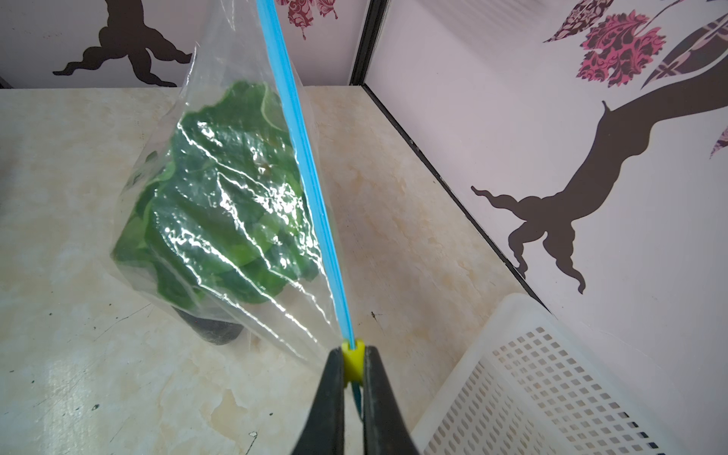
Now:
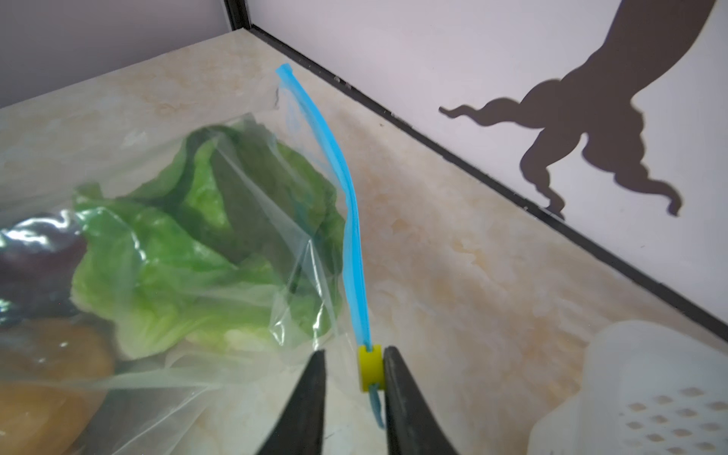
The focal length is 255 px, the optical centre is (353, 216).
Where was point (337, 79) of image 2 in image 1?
[411, 141]
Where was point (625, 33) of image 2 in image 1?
[573, 189]
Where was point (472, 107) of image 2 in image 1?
[491, 193]
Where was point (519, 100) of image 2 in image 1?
[517, 200]
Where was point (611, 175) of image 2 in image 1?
[554, 260]
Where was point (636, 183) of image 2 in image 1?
[565, 268]
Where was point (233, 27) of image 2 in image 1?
[353, 81]
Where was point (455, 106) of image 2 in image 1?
[481, 189]
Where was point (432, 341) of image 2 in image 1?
[436, 300]
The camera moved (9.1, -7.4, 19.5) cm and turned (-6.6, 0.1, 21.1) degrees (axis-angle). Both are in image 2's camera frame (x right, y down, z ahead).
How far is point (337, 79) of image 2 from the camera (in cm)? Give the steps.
Match in image 1: (411, 141)
Lens distortion: small, but non-square pixels can throw off triangulation
Depth ≈ 44.1 cm
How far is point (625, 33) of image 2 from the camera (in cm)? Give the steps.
Match in image 1: (573, 189)
Lens distortion: small, but non-square pixels can throw off triangulation
Depth ≈ 20.8 cm
